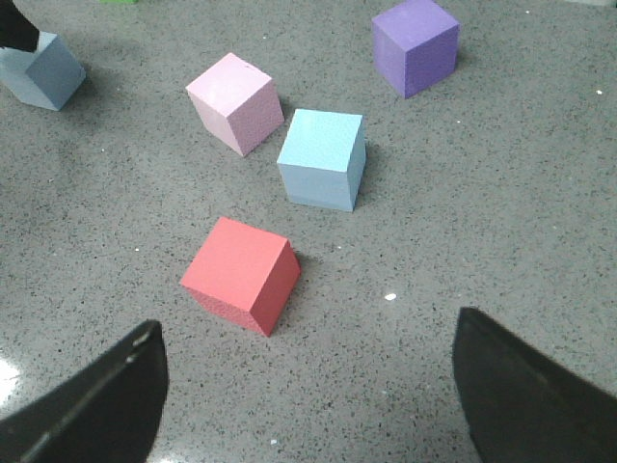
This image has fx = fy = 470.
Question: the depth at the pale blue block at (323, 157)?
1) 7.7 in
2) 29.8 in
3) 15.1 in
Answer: 3

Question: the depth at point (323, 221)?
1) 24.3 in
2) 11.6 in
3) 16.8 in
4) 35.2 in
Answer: 3

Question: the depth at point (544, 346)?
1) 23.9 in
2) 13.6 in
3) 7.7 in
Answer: 2

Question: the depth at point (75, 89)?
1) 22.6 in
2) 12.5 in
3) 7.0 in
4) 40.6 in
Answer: 1

